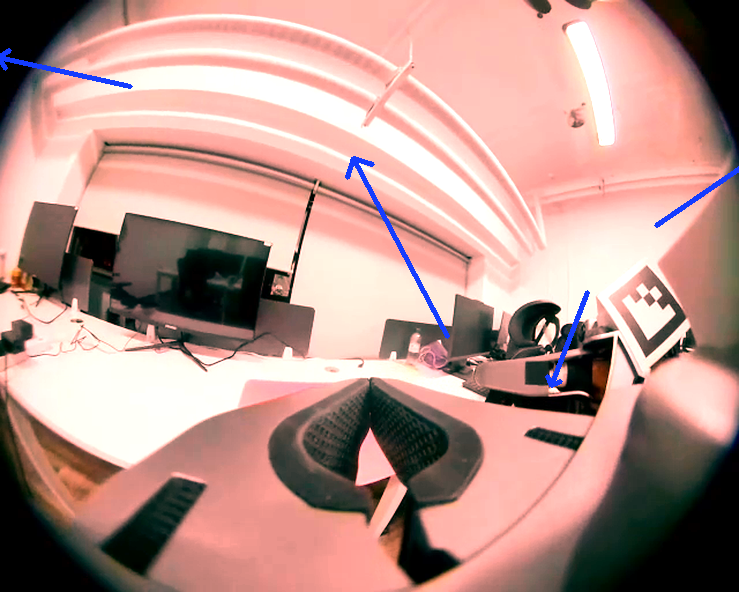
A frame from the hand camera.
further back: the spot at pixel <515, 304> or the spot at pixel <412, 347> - The spot at pixel <515, 304>
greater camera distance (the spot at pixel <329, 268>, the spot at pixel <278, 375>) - The spot at pixel <329, 268>
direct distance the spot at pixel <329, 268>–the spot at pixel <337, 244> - 18 cm
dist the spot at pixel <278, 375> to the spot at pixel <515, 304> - 307 cm
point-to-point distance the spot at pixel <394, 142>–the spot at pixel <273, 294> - 132 cm
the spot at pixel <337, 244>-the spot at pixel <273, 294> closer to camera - The spot at pixel <273, 294>
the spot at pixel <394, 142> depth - 101 cm
